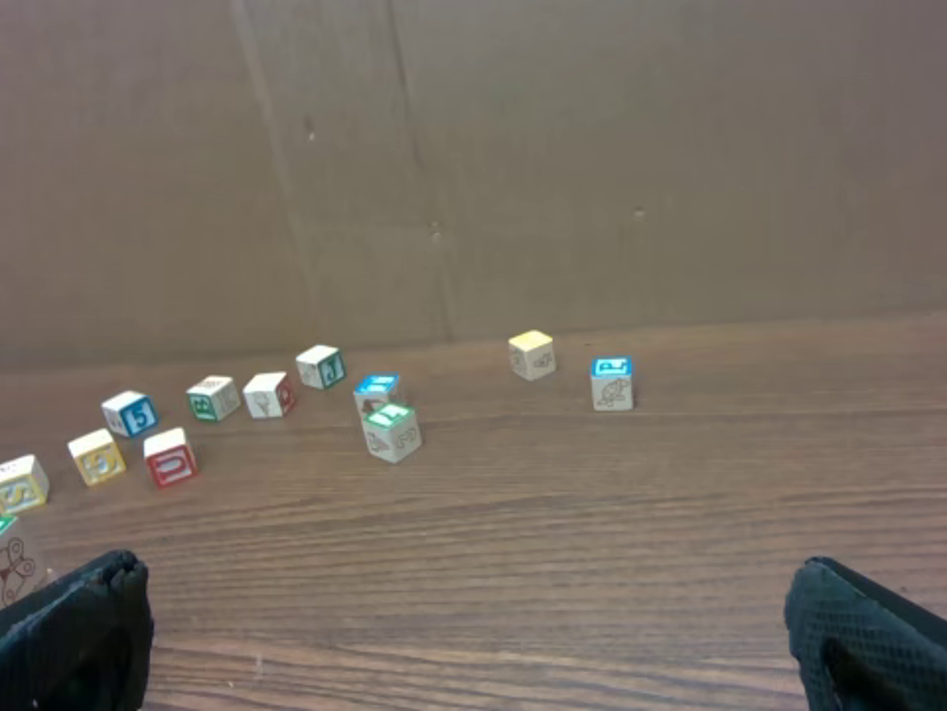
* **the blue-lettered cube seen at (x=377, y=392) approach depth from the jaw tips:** 38 cm
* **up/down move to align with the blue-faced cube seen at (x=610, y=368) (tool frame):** Down: 14 cm
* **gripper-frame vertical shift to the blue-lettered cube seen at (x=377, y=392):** Down: 17 cm
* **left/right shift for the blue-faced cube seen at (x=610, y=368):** Right: 9 cm
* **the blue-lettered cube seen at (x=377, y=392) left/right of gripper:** Left
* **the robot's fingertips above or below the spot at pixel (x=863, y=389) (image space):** Below
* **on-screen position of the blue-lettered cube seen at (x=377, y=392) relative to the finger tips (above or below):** Above
